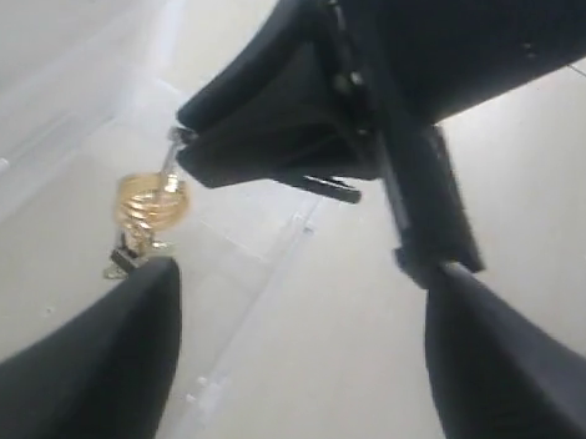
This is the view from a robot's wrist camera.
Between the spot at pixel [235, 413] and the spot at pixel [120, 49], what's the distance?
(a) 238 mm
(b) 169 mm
(a) 238 mm
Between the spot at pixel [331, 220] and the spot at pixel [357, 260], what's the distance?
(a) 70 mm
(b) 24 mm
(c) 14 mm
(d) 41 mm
(d) 41 mm
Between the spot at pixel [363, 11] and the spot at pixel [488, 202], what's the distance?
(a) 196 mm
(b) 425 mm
(b) 425 mm
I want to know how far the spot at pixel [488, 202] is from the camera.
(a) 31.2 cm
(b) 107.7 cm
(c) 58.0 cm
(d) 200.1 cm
(c) 58.0 cm
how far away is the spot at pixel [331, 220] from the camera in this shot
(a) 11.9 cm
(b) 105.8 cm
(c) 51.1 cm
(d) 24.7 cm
(c) 51.1 cm
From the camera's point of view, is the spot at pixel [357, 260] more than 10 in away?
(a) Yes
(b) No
(a) Yes
